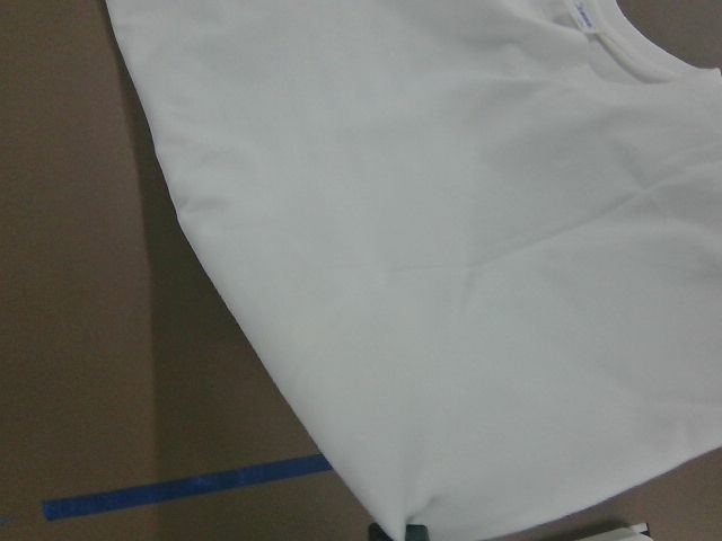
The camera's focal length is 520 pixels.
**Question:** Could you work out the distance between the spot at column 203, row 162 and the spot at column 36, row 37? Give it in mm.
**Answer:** About 110 millimeters.

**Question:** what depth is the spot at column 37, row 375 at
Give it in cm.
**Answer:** About 26.5 centimeters.

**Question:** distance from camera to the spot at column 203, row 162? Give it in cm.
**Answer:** About 29.6 centimeters.

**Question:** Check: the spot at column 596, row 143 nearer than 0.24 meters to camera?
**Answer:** No.

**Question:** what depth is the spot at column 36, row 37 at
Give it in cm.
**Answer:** About 28.3 centimeters.

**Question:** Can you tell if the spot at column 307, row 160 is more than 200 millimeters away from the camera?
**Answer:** Yes.

